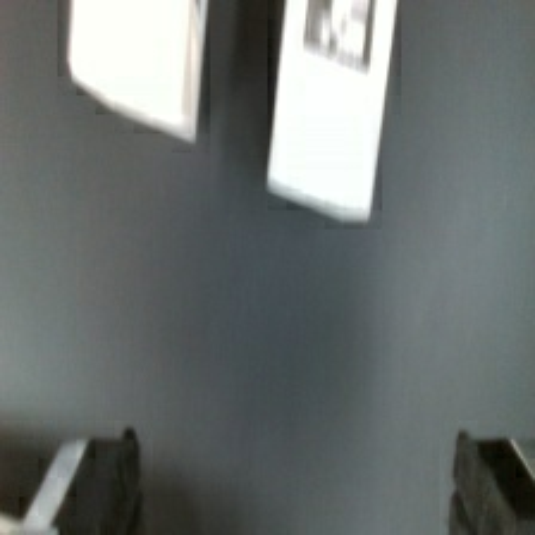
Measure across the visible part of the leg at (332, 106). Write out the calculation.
Real span ~ 3.0 cm
Edges: (275, 99), (382, 112)
Span in the image = sqrt((382 - 275)**2 + (112 - 99)**2) = 108 px
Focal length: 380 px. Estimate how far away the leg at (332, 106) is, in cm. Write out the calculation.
Distance from the camera = focal length * real span / span in the image = 380 * 3.0 / 108 = 10.6 cm
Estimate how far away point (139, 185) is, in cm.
13.5
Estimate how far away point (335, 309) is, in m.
0.14
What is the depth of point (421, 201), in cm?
14.2
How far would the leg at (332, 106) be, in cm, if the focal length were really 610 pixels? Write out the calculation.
Distance from the camera = focal length * real span / span in the image = 610 * 3.0 / 108 = 16.9 cm
